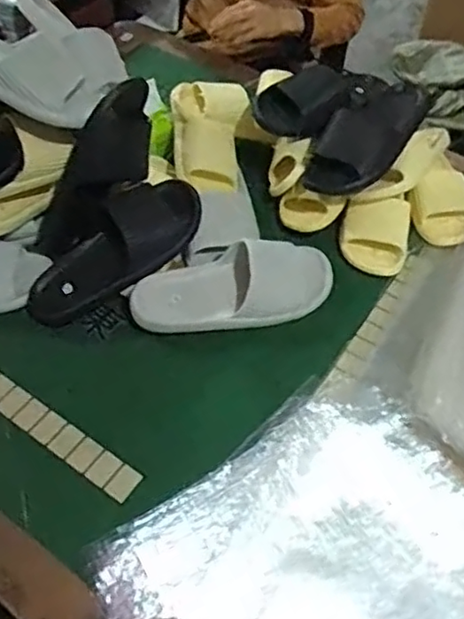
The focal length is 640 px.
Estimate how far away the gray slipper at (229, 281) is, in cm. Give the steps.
Opposite edges: (128, 295), (333, 276)
Actual span across the view ≈ 29.1 cm
Apparent span = √((333 - 128)² + (295 - 276)²) = 206 px
Distance from the camera = focal length · actual span / apparent span = 640 · 29.1 / 206 = 90.4 cm
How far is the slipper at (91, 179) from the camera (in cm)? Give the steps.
Opposite edges: (133, 77), (61, 255)
Actual span across the view ≈ 28.5 cm
Apparent span = √((133 - 61)² + (255 - 77)²) = 192 px
Distance from the camera = focal length · actual span / apparent span = 640 · 28.5 / 192 = 95.0 cm
